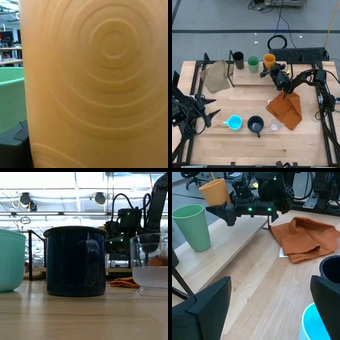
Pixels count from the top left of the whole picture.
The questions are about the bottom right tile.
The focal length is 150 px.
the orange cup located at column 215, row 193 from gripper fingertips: 40 cm
